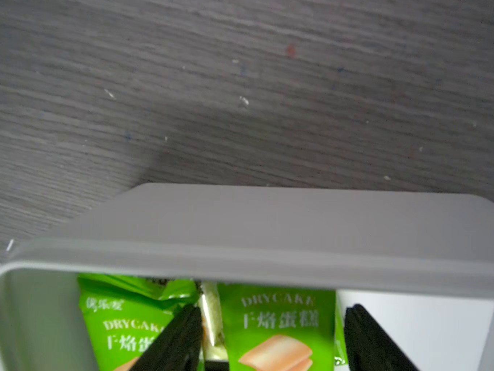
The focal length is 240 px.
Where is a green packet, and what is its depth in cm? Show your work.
Pixel: (279, 323)
Endpoints: (225, 338), (334, 338)
Apparent size = 334 - 225 = 109 px
True size ≈ 3.9 cm
Depth = focal length * true size / apparent size = 240 * 3.9 / 109 = 8.6 cm
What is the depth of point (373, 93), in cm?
9.9
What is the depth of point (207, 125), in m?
0.11
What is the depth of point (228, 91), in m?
0.10
